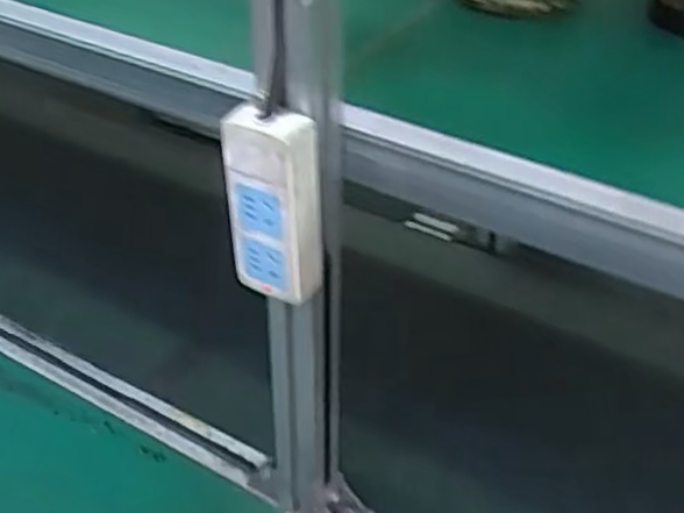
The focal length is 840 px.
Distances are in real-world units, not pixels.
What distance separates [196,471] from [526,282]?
1.657 feet

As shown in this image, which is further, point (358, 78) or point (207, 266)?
point (207, 266)

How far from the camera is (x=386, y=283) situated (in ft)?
3.439

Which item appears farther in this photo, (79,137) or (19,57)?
(79,137)

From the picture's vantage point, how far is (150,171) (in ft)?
4.269

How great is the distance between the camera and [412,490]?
2.706 feet

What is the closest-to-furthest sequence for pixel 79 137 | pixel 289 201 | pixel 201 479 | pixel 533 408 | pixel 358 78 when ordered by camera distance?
pixel 289 201, pixel 358 78, pixel 201 479, pixel 533 408, pixel 79 137

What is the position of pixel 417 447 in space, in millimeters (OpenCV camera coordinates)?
(77, 196, 869)

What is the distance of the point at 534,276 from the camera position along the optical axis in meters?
1.099

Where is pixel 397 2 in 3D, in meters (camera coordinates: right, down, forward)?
(0.046, -0.211, 0.688)

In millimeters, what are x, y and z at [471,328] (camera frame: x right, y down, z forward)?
(159, 88, 1029)

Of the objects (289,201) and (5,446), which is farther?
(5,446)

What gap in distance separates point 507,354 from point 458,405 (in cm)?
10.7

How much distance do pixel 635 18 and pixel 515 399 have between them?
47.3cm

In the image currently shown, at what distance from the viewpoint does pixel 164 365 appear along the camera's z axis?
1003 mm

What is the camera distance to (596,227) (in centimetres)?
49.5

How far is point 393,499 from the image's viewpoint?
0.811 meters

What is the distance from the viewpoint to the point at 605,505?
84.8 cm

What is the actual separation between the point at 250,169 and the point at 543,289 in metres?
0.662

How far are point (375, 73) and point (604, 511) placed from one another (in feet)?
1.621

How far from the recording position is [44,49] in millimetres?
698

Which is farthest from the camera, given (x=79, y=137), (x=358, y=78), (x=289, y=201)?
(x=79, y=137)

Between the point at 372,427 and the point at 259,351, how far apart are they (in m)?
0.180
